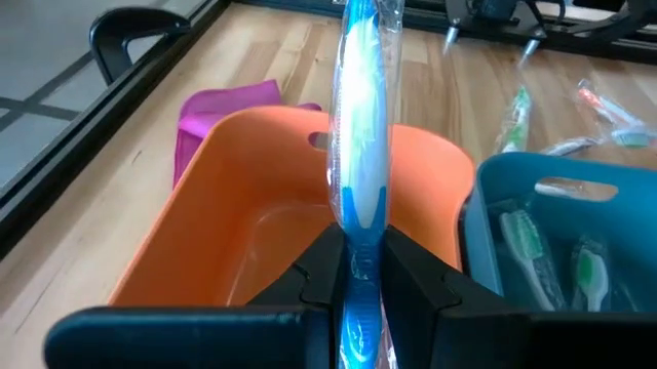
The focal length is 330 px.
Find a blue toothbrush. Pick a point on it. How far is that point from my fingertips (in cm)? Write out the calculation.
Where the fingertips would meet: pixel (361, 245), depth: about 11.0 cm
Blue toothbrush: pixel (361, 133), depth: about 9.3 cm
Forward = object depth - fingertip depth = 9.3 - 11.0 = -1.7 cm
Right of the fingertips: about -0.1 cm
Down from the fingertips: about -3.4 cm
Total distance = sqrt(forward^2 + right^2 + down^2) = sqrt((-1.7)^2 + (-0.1)^2 + (-3.4)^2) = 3.8 cm
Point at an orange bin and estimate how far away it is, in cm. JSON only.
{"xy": [236, 221], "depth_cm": 21.1}
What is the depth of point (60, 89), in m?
1.66
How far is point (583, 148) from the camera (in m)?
0.31
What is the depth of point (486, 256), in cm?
14.5
